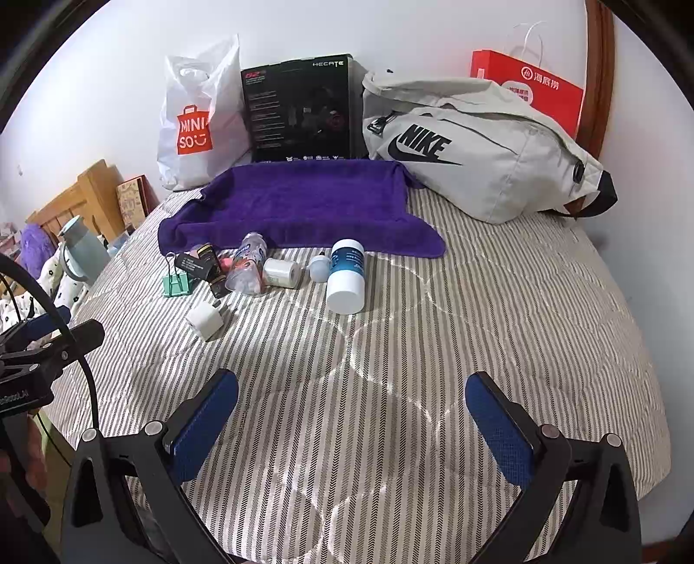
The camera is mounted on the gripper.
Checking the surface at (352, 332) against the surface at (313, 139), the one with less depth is the surface at (352, 332).
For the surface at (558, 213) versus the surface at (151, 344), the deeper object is the surface at (558, 213).
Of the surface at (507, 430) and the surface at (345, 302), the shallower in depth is the surface at (507, 430).
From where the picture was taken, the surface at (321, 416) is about 19.2 centimetres away.
